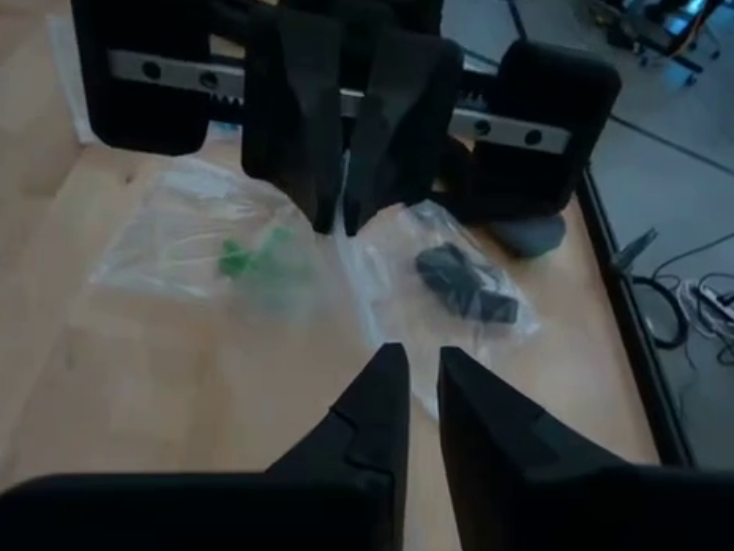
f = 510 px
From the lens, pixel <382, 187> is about 156 mm away.
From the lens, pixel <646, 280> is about 1914 mm away.
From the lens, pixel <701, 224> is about 2469 mm away.
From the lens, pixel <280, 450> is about 315 mm away.
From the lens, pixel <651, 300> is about 1871 mm away.
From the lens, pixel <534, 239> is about 505 mm away.
